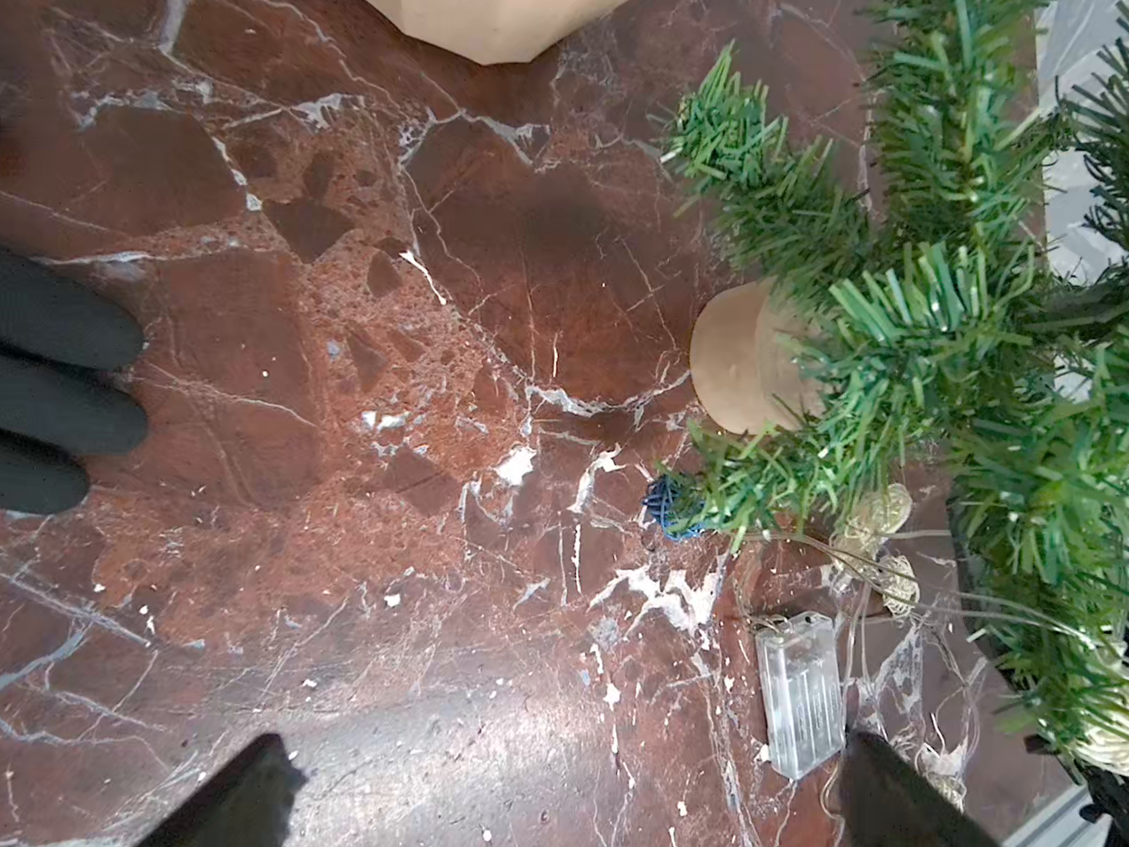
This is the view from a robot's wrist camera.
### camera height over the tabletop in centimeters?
about 25.9 cm

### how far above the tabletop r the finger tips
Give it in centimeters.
about 17.5 cm

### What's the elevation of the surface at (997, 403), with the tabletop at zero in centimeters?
about 17.7 cm

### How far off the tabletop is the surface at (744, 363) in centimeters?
about 3.9 cm

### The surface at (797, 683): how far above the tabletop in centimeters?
about 1.9 cm

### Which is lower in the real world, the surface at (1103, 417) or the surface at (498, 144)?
the surface at (498, 144)

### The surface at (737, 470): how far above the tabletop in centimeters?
about 13.7 cm

